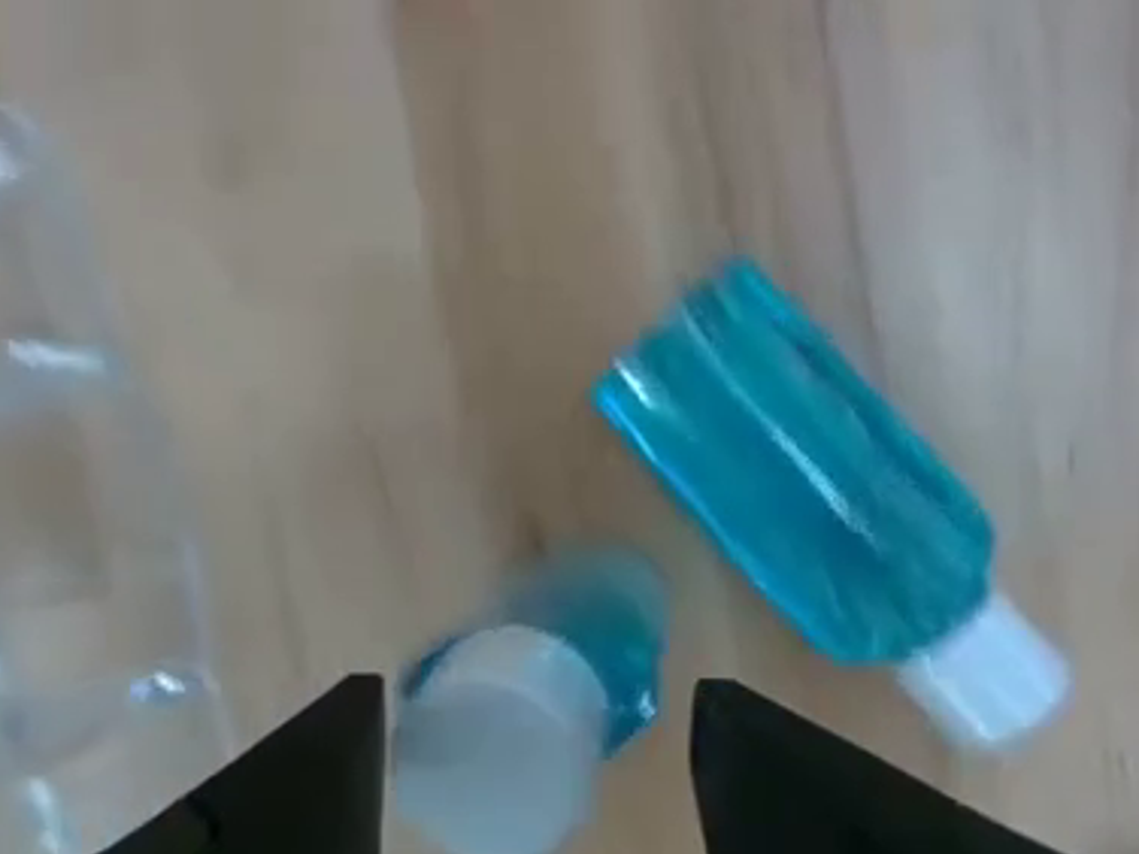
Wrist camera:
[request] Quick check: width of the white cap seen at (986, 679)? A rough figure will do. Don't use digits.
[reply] Two centimetres
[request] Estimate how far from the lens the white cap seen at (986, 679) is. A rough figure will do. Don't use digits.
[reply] Sixteen centimetres
